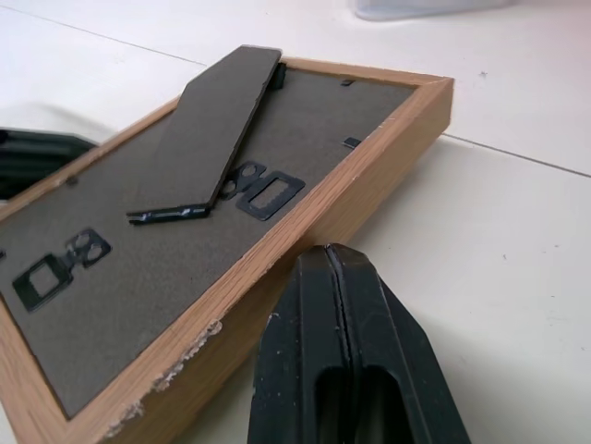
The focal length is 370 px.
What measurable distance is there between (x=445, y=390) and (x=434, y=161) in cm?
11.0

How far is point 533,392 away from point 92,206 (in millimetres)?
150

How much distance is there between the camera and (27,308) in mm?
107

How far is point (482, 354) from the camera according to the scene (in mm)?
97

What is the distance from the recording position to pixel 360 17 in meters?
0.268

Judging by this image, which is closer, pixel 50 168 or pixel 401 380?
pixel 401 380

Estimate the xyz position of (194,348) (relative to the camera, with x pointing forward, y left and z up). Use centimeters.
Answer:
(7.9, 2.1, -2.8)

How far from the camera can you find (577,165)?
137 mm

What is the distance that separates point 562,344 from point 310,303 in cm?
7.7

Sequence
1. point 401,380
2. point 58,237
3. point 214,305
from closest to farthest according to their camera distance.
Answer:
point 401,380 → point 214,305 → point 58,237

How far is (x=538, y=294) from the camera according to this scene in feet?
0.348

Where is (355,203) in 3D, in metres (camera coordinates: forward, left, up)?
(0.109, -0.019, 0.005)

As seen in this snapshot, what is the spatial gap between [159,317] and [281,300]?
0.034 meters

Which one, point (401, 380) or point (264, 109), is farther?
point (264, 109)

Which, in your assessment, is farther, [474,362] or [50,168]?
[50,168]

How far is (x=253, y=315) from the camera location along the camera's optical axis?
0.089m

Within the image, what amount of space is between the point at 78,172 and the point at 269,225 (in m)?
0.104

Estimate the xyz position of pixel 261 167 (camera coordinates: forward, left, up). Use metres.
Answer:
(0.123, 0.010, 0.018)

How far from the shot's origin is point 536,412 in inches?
3.41

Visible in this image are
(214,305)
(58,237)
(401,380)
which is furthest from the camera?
(58,237)

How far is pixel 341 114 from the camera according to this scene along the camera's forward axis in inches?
5.28

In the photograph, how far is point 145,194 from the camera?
4.93 inches

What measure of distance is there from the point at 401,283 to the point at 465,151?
70 millimetres
